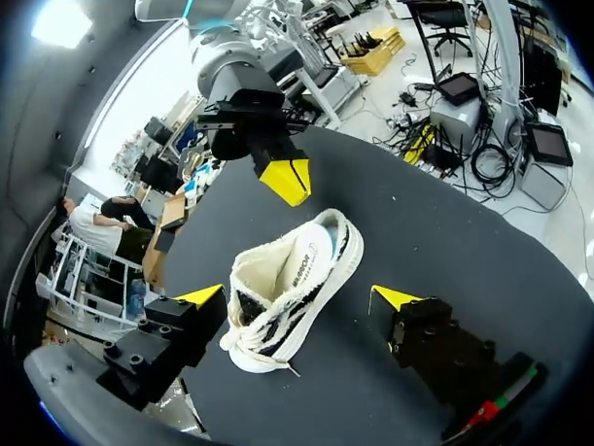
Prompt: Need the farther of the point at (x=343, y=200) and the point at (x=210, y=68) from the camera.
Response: point at (x=343, y=200)

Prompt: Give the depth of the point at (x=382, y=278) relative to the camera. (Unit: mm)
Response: 218

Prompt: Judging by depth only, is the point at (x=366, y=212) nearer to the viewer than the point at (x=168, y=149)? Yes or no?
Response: yes

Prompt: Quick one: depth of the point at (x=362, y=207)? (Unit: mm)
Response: 271

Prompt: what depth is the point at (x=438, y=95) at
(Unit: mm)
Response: 1045

